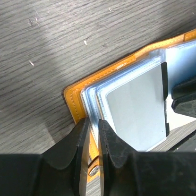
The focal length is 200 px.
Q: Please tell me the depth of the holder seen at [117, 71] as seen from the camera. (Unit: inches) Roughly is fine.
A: 6 inches.
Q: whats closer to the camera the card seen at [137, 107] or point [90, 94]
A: Point [90, 94].
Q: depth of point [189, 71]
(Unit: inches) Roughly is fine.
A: 6 inches.
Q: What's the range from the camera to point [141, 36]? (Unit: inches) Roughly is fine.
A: 6 inches.
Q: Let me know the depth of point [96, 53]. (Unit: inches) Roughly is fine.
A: 5 inches.
